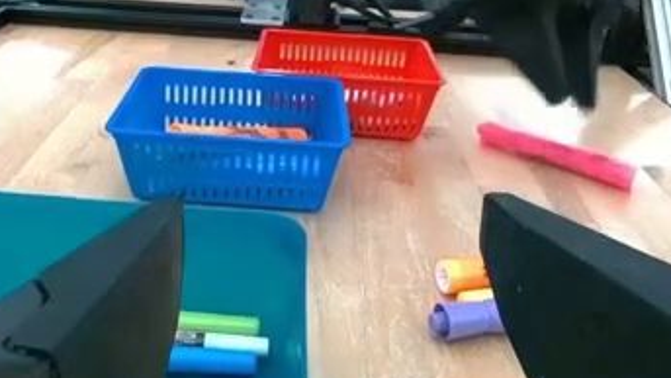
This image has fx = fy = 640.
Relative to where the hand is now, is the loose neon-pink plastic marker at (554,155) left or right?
For alignment with the loose neon-pink plastic marker at (554,155), the direction of travel is right.
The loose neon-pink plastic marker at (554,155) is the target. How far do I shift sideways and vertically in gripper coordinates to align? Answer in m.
The alignment correction needed for the loose neon-pink plastic marker at (554,155) in gripper coordinates is 0.210 m to the right and 0.149 m down.
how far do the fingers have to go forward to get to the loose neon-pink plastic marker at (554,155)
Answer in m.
In the gripper's forward direction, the gap from the tips to the loose neon-pink plastic marker at (554,155) measures 0.353 m.
